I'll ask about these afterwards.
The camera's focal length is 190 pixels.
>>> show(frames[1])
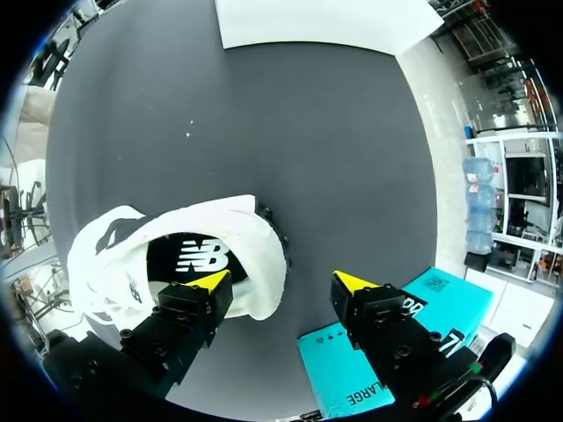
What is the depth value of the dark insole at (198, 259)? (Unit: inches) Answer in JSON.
{"answer_in": 5.8}
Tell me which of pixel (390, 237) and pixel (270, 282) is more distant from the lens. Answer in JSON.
{"answer": "pixel (390, 237)"}
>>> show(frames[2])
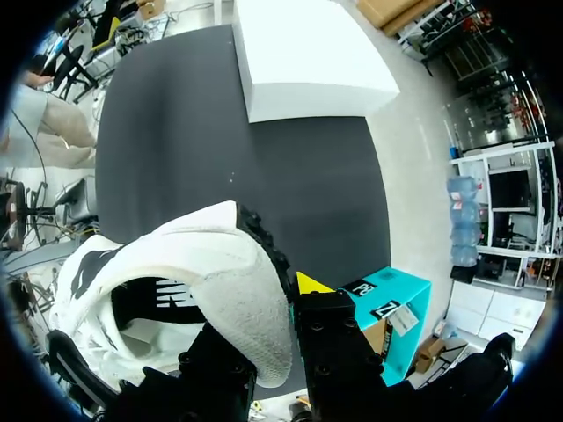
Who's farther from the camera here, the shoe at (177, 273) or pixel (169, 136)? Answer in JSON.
{"answer": "pixel (169, 136)"}
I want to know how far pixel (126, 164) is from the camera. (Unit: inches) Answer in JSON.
{"answer_in": 11.6}
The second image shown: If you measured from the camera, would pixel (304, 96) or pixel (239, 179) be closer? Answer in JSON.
{"answer": "pixel (304, 96)"}
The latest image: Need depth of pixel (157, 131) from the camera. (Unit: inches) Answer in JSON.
{"answer_in": 12.3}
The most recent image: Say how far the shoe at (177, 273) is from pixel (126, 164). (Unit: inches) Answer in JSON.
{"answer_in": 15.7}
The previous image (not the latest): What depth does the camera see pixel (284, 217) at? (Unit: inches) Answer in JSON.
{"answer_in": 7.9}
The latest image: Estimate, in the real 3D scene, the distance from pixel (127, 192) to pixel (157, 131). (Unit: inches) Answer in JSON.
{"answer_in": 5.8}
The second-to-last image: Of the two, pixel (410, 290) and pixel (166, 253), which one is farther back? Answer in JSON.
{"answer": "pixel (410, 290)"}
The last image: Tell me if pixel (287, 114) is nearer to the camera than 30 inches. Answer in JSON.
{"answer": true}
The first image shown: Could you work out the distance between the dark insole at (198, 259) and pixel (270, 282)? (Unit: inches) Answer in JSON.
{"answer_in": 3.4}
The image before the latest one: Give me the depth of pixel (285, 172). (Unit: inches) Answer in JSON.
{"answer_in": 7.8}
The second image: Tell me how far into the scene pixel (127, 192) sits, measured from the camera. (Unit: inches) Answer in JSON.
{"answer_in": 11.7}
